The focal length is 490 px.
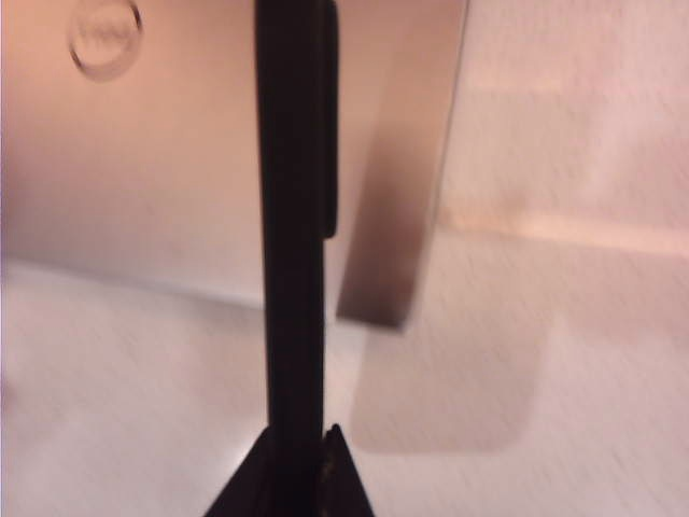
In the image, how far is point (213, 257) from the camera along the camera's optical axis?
0.685 ft

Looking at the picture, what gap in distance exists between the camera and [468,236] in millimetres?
202

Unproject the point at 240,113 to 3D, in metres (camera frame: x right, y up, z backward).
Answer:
(-0.047, 0.061, -0.210)

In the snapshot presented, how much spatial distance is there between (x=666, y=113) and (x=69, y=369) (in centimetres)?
29.3

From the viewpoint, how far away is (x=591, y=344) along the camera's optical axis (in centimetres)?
18.8

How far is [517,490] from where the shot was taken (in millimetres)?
192

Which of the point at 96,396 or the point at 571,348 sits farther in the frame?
the point at 96,396

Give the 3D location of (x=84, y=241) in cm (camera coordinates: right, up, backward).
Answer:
(-12.3, 0.7, -22.8)

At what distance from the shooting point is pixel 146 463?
0.772ft

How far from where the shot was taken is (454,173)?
0.205 m

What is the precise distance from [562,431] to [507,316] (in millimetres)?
48

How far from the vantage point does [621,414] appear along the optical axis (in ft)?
0.604

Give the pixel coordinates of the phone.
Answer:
(293, 215)

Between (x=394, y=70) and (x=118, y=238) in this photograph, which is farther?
(x=118, y=238)

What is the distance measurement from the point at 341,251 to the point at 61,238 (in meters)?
0.138

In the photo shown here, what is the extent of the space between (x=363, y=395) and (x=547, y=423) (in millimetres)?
73

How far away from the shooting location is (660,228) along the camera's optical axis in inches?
7.23

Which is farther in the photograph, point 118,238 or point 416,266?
point 118,238
